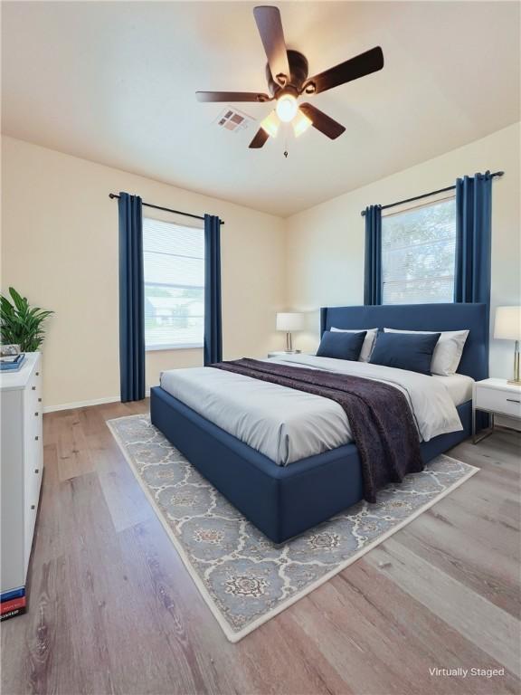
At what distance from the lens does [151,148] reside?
133 inches

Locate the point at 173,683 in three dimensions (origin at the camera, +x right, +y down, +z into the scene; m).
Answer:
(-0.27, 1.04, 0.96)

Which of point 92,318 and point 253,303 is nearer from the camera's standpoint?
point 92,318

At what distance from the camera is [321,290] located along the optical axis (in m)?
5.02

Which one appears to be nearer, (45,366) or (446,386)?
(446,386)

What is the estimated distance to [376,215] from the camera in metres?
4.06

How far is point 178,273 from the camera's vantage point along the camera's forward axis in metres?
4.55

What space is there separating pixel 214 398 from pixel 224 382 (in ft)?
0.96

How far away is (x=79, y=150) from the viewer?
3.46 meters

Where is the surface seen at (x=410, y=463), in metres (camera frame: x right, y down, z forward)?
(1.04, 0.81, 2.14)

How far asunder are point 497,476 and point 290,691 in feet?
6.70

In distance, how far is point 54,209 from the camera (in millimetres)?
3549

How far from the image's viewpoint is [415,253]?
12.4 ft

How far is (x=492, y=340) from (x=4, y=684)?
399cm

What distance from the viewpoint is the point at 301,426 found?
1.63 metres

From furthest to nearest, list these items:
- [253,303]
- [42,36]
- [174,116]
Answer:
1. [253,303]
2. [174,116]
3. [42,36]

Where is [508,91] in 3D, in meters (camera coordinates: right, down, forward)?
(2.01, -2.07, 2.49)

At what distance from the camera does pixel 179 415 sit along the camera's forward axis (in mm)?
2428

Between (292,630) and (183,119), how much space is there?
3668 millimetres

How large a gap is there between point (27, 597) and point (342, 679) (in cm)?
123

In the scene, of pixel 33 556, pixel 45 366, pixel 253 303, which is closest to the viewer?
pixel 33 556

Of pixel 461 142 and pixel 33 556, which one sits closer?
pixel 33 556

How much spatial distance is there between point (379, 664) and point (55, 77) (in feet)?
13.0
